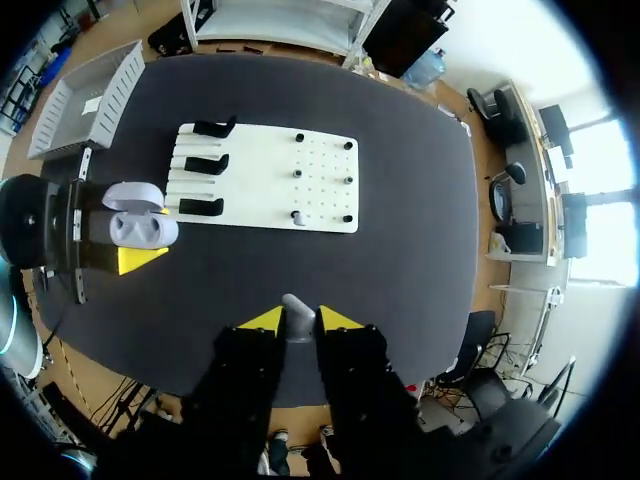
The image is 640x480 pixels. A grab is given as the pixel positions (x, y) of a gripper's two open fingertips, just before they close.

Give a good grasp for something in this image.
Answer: [[202, 224], [205, 193]]

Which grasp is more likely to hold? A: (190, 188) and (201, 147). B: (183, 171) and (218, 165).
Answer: A

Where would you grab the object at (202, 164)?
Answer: [[207, 182], [210, 154]]

